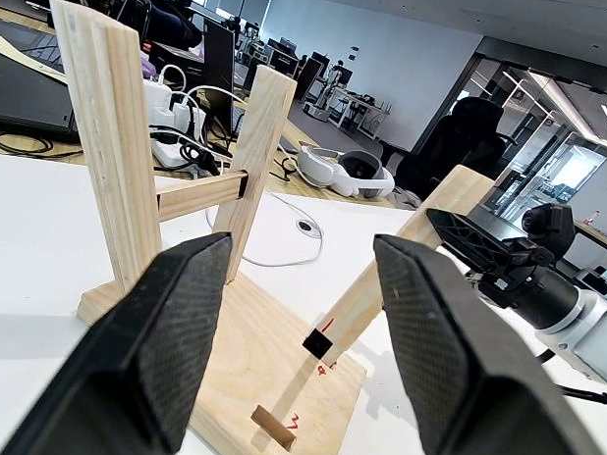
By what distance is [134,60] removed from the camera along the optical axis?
0.455ft

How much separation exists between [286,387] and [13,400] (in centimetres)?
19.1

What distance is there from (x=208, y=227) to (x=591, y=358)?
1.489 feet

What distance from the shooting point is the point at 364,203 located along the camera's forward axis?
2.944 ft

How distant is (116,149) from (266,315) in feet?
0.713

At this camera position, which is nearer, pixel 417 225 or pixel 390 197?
pixel 417 225

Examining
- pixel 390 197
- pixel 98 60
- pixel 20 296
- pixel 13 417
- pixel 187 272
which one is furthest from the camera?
pixel 390 197

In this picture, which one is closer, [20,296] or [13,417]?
[13,417]

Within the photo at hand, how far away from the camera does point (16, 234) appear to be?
0.982 ft

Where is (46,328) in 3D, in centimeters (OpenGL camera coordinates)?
(-20.9, -8.2, -24.1)

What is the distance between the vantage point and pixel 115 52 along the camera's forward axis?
127 millimetres

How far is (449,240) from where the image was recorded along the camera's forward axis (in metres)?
0.273

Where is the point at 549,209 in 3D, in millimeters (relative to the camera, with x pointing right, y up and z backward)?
(222, 16, -270)

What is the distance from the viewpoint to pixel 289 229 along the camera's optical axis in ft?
1.779

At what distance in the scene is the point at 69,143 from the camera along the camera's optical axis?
489 millimetres

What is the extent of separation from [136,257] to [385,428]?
0.280 m

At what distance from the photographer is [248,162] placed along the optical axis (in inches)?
10.42

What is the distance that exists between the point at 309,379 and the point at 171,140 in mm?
499

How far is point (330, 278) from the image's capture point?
46.9 cm

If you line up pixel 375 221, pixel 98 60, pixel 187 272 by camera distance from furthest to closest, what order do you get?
pixel 375 221 > pixel 98 60 > pixel 187 272

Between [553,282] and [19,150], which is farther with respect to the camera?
[19,150]

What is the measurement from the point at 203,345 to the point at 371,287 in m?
0.204

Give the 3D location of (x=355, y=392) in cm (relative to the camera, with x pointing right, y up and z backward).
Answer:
(4.9, -15.8, -28.1)
